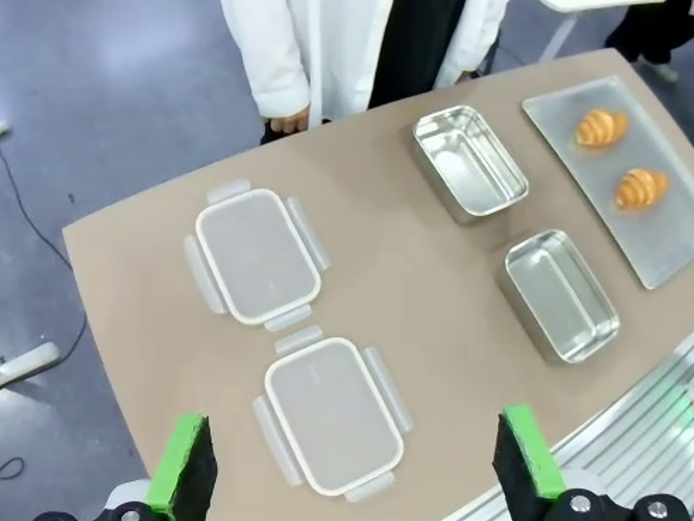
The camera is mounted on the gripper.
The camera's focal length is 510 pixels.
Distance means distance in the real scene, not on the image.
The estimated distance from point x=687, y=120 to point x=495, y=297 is 237 centimetres.
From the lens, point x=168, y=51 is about 194 centimetres away.
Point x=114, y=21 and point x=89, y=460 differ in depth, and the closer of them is point x=89, y=460.
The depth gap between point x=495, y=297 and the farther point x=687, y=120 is 153 centimetres.
